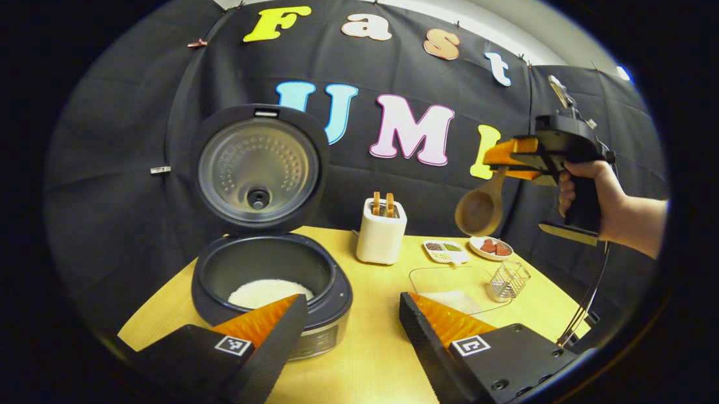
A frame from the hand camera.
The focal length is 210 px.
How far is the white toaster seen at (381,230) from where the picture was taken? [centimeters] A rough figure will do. I'd estimate 55 centimeters.
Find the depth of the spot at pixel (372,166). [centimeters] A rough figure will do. Approximately 79 centimeters.
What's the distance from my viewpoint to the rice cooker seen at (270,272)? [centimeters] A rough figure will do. Its depth is about 37 centimeters.
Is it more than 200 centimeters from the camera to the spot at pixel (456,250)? Nope
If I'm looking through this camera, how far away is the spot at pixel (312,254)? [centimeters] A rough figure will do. Somewhere near 35 centimeters.
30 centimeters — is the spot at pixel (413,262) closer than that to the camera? Nope
